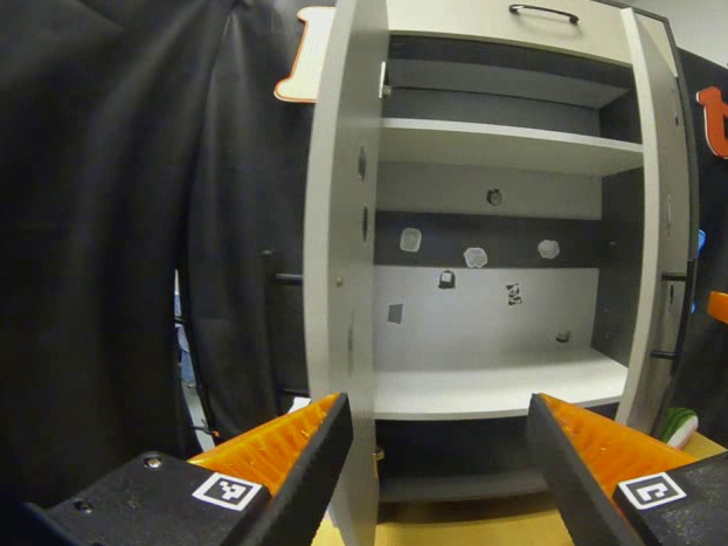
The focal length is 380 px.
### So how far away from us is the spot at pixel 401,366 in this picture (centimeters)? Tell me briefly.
The estimated depth of the spot at pixel 401,366 from the camera is 67.6 cm.

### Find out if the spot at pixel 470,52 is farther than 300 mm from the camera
yes

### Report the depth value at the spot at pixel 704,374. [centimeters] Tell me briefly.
The estimated depth of the spot at pixel 704,374 from the camera is 68.5 cm.

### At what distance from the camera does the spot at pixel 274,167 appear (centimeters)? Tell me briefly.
The range from the camera to the spot at pixel 274,167 is 79.7 cm.

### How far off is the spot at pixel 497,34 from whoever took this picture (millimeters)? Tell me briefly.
The z-distance from the camera to the spot at pixel 497,34 is 407 mm.

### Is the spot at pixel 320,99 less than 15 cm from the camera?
no

